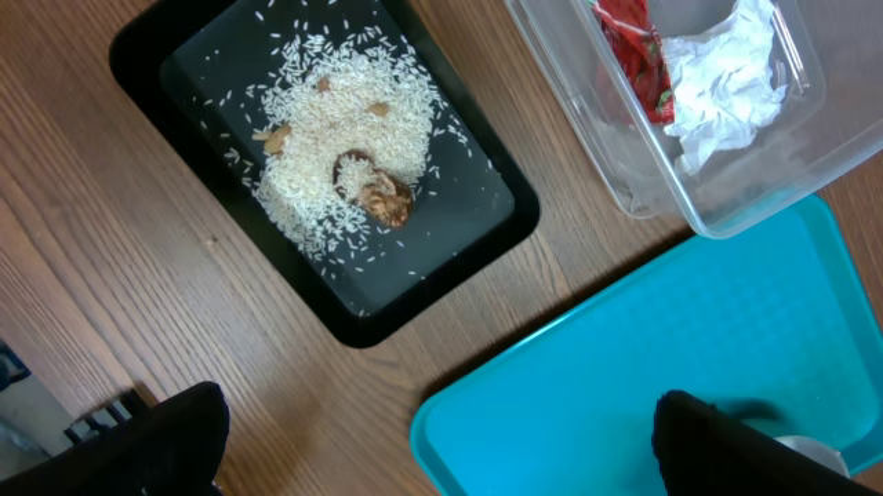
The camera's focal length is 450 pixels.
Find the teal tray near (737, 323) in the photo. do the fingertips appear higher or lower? Lower
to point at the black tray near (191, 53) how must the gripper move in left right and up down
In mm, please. 183 to the left, 59 up
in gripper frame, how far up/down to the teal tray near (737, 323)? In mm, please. 167 down
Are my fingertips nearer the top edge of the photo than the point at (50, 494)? Yes
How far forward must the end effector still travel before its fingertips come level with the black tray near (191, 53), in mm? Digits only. 279
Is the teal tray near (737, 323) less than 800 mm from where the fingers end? Yes
